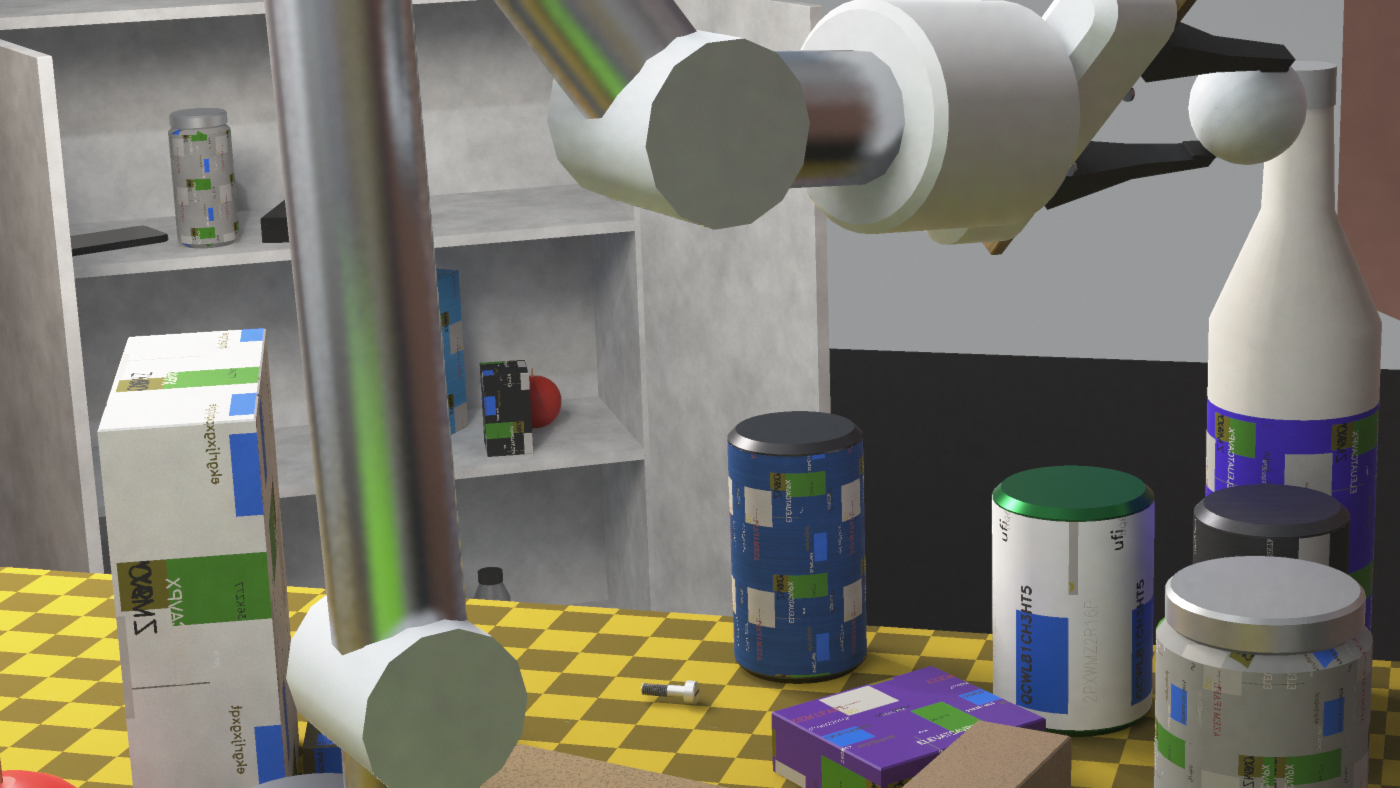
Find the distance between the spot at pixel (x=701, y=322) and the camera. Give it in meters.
2.83 m
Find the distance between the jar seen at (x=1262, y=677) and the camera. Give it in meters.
0.97 m
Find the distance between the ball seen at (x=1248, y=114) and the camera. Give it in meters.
0.86 m
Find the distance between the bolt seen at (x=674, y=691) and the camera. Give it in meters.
1.23 m
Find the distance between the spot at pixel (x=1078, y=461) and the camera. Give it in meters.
4.78 m
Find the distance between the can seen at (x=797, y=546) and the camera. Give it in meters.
1.23 m
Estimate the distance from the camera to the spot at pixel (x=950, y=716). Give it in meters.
1.13 m
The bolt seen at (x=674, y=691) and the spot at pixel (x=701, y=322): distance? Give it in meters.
1.62 m
